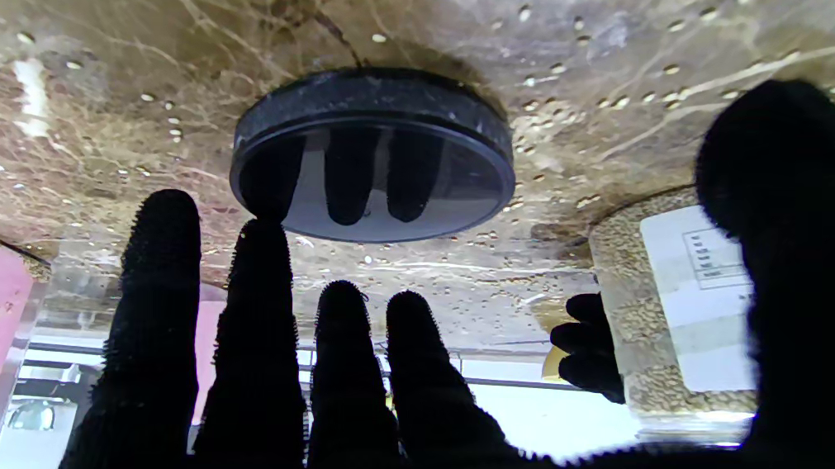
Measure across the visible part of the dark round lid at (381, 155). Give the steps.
Physical size ≈ 7.5 cm
Opposite edges: (234, 155), (510, 155)
Size in the image = 510 - 234 = 276 px
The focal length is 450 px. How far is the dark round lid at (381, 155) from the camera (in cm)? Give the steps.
Distance from the camera = focal length · physical size / size in the image = 450 · 7.5 / 276 = 12.2 cm
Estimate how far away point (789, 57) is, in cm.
10.5
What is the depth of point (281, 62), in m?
0.108
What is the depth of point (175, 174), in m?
0.159
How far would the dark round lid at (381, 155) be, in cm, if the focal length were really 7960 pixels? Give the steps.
Distance from the camera = focal length · physical size / size in the image = 7960 · 7.5 / 276 = 216.3 cm
